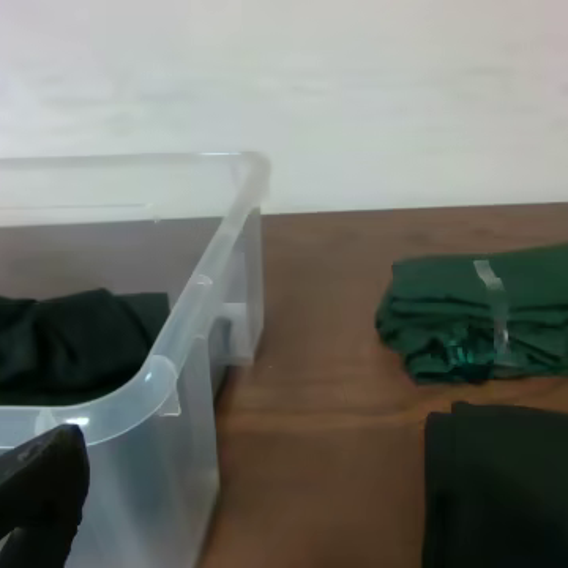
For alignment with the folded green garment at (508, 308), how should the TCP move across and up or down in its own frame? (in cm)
11.4 cm right / 8.9 cm down
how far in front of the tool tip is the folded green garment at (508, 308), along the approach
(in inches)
Around 9.3 in
